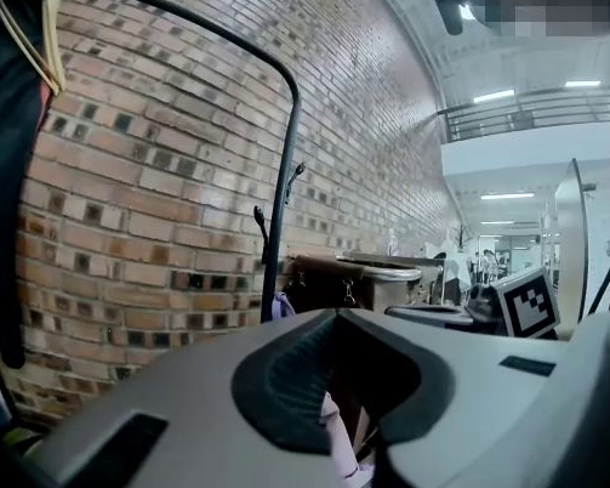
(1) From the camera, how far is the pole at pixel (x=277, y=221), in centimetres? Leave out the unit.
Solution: 39.4
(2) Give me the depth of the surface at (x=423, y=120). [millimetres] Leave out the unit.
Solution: 1817
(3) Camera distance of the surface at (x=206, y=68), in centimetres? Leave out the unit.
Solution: 41.8
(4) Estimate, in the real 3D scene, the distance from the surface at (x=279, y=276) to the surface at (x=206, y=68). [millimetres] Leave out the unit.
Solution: 763
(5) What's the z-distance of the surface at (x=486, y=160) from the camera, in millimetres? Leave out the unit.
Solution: 1972
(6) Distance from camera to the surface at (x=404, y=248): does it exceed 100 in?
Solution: no
